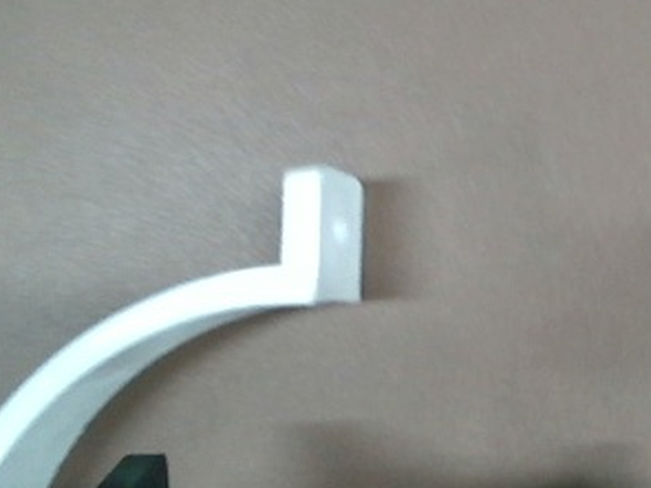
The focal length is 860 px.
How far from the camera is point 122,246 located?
20.1 cm

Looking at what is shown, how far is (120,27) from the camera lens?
0.201 metres

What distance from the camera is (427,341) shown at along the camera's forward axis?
0.179 metres

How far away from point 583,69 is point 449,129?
3.1 cm

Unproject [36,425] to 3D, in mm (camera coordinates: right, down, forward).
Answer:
(-55, 35, 182)

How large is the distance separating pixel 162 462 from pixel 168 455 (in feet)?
0.136

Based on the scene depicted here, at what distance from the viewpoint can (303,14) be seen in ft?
0.613

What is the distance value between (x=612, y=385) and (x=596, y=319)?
14 millimetres

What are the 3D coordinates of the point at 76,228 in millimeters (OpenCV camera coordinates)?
(-55, -4, 204)

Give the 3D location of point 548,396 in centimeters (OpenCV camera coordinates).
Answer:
(4.5, 3.1, 17.1)

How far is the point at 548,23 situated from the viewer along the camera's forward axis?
0.170m

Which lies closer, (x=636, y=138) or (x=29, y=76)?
(x=636, y=138)

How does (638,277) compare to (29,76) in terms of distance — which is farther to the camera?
(29,76)

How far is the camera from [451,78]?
0.177 m

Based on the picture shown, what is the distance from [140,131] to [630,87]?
108 millimetres

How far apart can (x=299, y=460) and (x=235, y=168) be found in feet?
0.210

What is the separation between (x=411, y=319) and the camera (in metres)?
0.180

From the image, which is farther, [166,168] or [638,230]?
[166,168]

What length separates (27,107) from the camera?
0.208 meters

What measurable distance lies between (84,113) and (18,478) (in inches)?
3.09

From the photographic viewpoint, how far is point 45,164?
207mm
